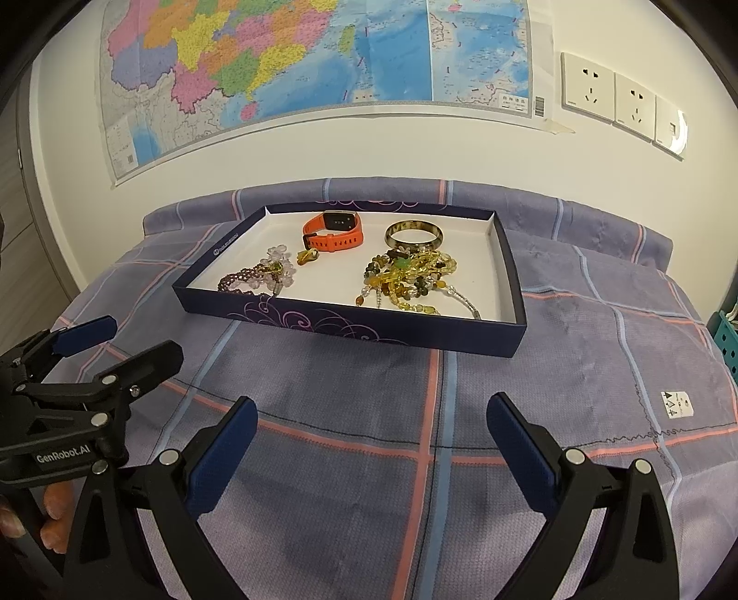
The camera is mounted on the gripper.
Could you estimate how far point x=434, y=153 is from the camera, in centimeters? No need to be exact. The distance between the lens and point x=434, y=153 is 33 centimetres.
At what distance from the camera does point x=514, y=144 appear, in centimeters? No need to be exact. Point x=514, y=144 lies at roughly 29 centimetres from the camera.
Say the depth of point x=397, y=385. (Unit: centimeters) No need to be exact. The distance from the camera to point x=397, y=385 is 17 centimetres.
